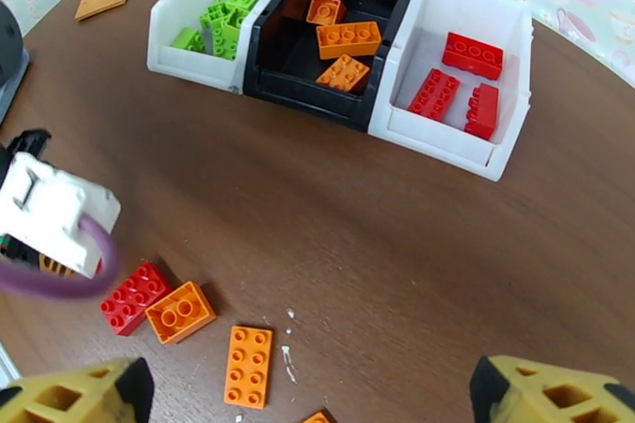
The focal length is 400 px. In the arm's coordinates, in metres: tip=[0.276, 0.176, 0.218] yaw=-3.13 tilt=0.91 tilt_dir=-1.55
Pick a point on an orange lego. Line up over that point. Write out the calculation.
Orange lego: at (183, 312)
Where the gripper would land: (330, 367)
Offset right in the image ≈ -0.114 m
Offset up in the image ≈ 0.039 m
Image right, in the arm's axes = (cos(yaw), sin(yaw)) = (cos(-3.13), sin(-3.13)) = (-1.000, -0.012)
Image up, in the arm's axes = (-sin(yaw), cos(yaw)) = (0.012, -1.000)
Move = offset right · image right + offset up · image up = -0.114 · (-1.000, -0.012) + 0.039 · (0.012, -1.000) = (0.114, -0.038) m
Target = tip + move = (0.276, 0.176) + (0.114, -0.038) = (0.390, 0.138) m
Length of the move = √(0.114² + (-0.038)²) = 0.120 m
Lined up before moving (within 0.02 m)? 0.120 ≥ 0.02, so no
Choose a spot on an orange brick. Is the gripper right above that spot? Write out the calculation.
Orange brick: at (247, 369)
Where the gripper would land: (330, 367)
Offset right in the image ≈ -0.062 m
Offset up in the image ≈ -0.002 m
Image right, in the arm's axes = (cos(yaw), sin(yaw)) = (cos(-3.13), sin(-3.13)) = (-1.000, -0.012)
Image up, in the arm's axes = (-sin(yaw), cos(yaw)) = (0.012, -1.000)
Move = offset right · image right + offset up · image up = -0.062 · (-1.000, -0.012) + (-0.002) · (0.012, -1.000) = (0.062, 0.003) m
Target = tip + move = (0.276, 0.176) + (0.062, 0.003) = (0.338, 0.179) m
Length of the move = √(0.062² + 0.003²) = 0.062 m
Lined up (within 0.02 m)? 0.062 ≥ 0.02, so no
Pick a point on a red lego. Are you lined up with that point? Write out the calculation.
Red lego: at (469, 54)
Where the gripper would land: (330, 367)
Offset right in the image ≈ 0.148 m
Offset up in the image ≈ 0.285 m
Image right, in the arm's axes = (cos(yaw), sin(yaw)) = (cos(-3.13), sin(-3.13)) = (-1.000, -0.012)
Image up, in the arm's axes = (-sin(yaw), cos(yaw)) = (0.012, -1.000)
Move = offset right · image right + offset up · image up = 0.148 · (-1.000, -0.012) + 0.285 · (0.012, -1.000) = (-0.145, -0.287) m
Target = tip + move = (0.276, 0.176) + (-0.145, -0.287) = (0.131, -0.111) m
Length of the move = √((-0.145)² + (-0.287)²) = 0.322 m
Lined up (within 0.02 m)? 0.322 ≥ 0.02, so no
